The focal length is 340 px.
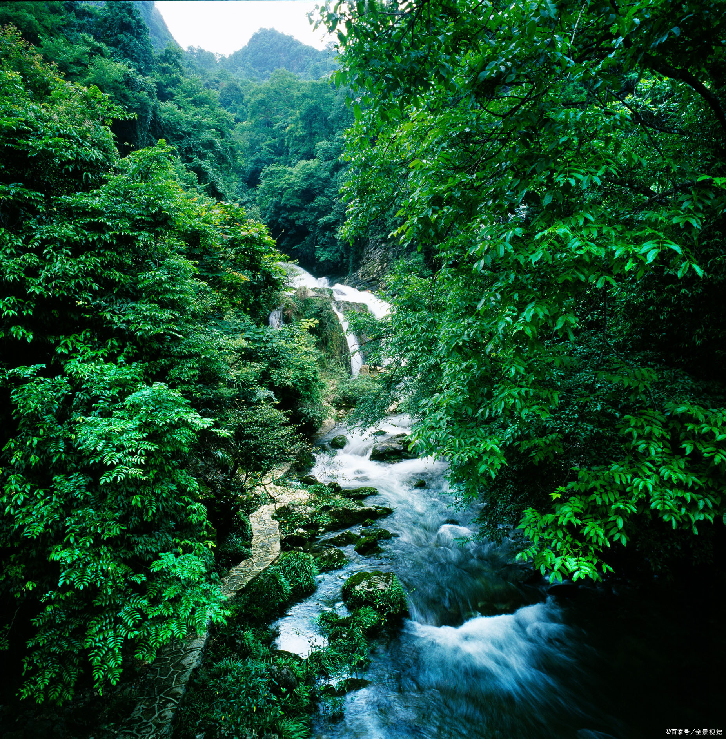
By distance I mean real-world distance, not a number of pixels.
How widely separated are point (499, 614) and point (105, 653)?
5.51 metres

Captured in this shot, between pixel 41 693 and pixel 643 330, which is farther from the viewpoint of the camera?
pixel 643 330

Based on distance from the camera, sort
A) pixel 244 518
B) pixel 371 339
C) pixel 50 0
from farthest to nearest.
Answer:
pixel 50 0 → pixel 371 339 → pixel 244 518

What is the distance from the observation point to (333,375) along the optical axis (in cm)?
1530

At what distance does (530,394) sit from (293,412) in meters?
10.6

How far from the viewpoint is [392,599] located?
5.51 metres

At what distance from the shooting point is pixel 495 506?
4.69 meters

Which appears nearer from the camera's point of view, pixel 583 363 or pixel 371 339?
pixel 583 363

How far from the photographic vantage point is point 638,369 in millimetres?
2982

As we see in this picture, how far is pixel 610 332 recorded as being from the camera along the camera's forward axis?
424cm

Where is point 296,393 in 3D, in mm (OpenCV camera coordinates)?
(-2363, 871, 12070)

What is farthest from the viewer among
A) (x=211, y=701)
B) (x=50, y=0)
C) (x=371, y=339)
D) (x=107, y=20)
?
(x=107, y=20)

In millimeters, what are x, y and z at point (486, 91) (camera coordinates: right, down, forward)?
(933, -2107, 2568)

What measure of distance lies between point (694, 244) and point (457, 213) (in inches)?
69.5

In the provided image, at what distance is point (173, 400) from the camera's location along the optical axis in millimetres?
3932

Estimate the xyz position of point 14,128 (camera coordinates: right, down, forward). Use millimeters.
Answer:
(-4197, -2902, 4090)

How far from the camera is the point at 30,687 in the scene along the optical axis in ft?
9.52

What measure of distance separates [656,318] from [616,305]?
1.46 feet

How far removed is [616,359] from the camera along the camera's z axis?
10.7ft

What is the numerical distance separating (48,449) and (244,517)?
4.35 meters

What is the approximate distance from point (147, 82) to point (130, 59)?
4.63 m

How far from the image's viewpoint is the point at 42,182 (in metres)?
4.41

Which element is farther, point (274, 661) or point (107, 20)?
point (107, 20)
